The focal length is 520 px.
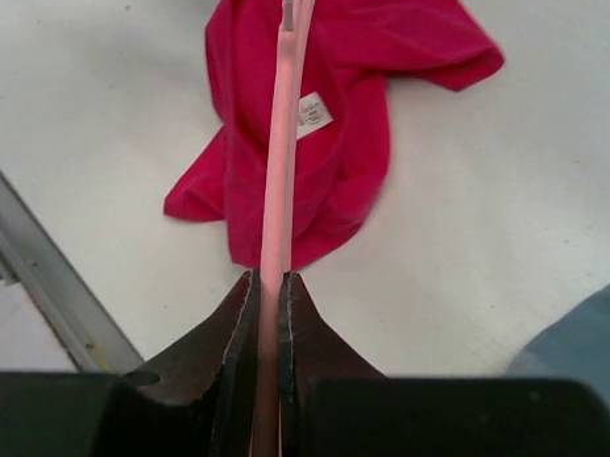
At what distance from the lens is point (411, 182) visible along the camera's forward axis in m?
0.368

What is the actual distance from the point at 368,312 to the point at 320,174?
3.76 inches

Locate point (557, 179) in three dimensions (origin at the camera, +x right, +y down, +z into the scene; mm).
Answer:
(166, -32, 339)

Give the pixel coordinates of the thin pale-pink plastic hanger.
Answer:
(283, 166)

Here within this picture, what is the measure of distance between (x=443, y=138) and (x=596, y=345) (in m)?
0.168

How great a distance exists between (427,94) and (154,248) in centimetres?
24.4

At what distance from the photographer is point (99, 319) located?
400 mm

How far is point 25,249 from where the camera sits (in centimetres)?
45.4

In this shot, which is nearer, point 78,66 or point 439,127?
point 439,127

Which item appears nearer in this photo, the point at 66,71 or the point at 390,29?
the point at 390,29

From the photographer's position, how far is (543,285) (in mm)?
316

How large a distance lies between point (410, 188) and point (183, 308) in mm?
186

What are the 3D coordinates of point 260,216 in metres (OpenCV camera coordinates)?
(-0.029, -0.008, 0.338)

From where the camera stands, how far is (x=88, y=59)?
0.526 meters

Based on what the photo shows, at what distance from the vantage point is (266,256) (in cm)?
13.9

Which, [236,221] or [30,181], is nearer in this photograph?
[236,221]

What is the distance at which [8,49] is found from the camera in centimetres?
57.5

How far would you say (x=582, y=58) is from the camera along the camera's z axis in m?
0.369
